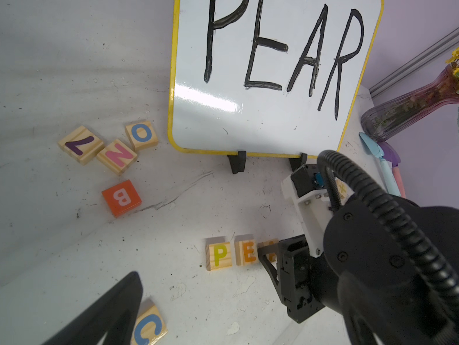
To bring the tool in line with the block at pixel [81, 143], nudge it left.
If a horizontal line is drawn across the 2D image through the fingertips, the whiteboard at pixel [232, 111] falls above it.
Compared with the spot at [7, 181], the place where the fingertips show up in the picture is lower.
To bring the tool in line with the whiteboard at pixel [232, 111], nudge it left.
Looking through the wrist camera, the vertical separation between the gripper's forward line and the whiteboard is 3.5 centimeters up.
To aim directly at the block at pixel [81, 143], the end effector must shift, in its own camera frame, up.
